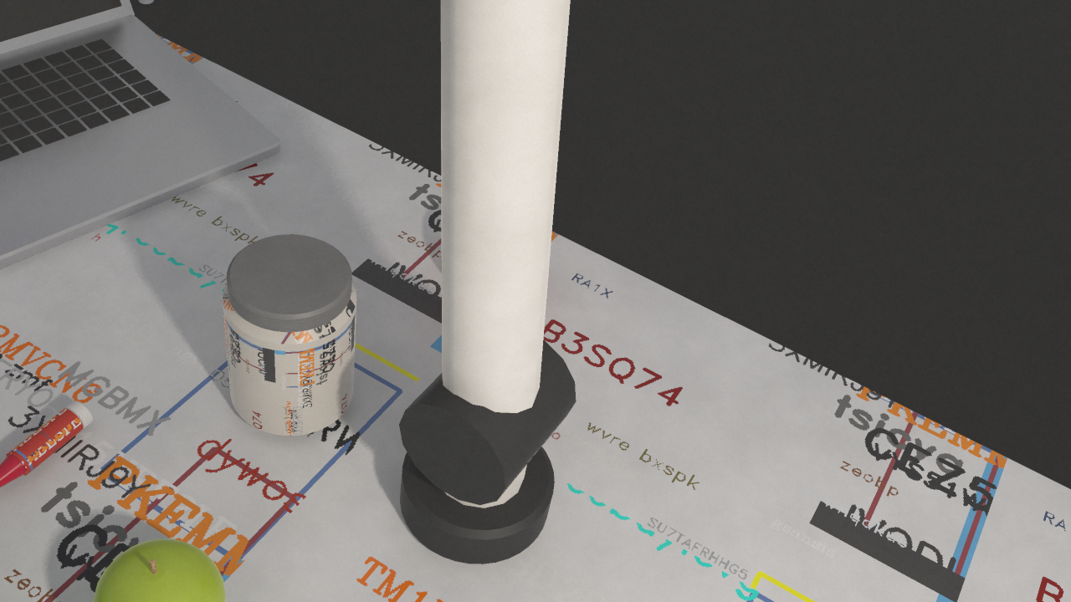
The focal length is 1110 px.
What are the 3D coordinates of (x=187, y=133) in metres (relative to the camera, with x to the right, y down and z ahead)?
(-0.289, -0.139, 0.922)

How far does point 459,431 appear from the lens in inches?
23.97

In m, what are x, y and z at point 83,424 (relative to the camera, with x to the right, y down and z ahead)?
(-0.287, 0.078, 0.706)

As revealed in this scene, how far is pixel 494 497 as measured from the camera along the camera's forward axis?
62.7 cm

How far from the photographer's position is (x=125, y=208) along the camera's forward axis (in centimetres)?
85.1

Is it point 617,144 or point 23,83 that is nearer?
point 23,83

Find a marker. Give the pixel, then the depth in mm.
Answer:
(44, 441), 685 mm

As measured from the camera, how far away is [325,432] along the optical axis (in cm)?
73.9

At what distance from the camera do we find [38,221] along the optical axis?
32.48 inches

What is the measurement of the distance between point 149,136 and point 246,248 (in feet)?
0.925

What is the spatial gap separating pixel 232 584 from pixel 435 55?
165.4cm

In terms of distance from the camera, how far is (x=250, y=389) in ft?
2.301

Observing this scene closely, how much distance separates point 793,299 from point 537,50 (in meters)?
1.411

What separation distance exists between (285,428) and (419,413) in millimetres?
141

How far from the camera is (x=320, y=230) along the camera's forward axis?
2.883 ft

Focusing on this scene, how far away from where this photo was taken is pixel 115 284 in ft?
2.649

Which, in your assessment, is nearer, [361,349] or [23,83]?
[361,349]

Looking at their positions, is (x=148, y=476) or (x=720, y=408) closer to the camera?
(x=148, y=476)
